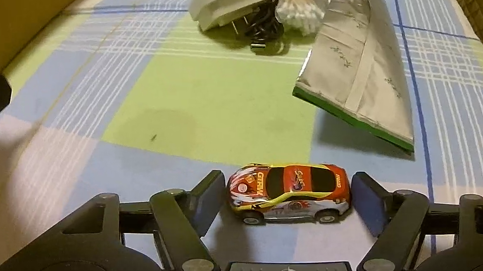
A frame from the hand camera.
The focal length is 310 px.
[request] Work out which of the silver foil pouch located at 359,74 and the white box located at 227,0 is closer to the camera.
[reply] the silver foil pouch
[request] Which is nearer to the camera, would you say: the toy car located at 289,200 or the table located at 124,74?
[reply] the toy car
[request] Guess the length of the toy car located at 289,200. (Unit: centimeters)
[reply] 5.5 cm
